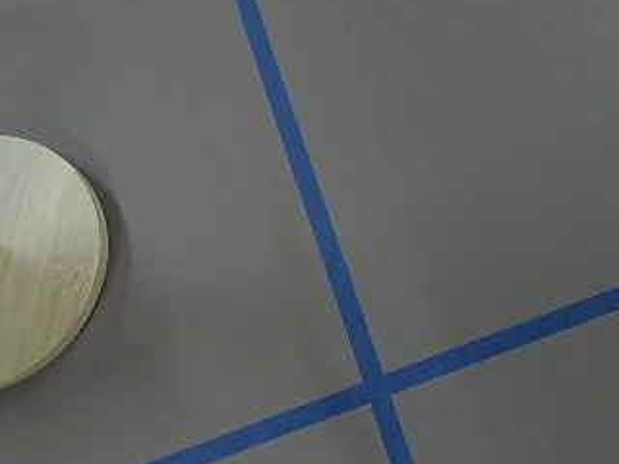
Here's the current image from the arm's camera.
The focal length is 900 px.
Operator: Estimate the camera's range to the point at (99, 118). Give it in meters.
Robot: 0.48 meters.
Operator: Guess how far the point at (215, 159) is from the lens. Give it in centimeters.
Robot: 46 centimeters.
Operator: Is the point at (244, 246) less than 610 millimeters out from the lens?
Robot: Yep.
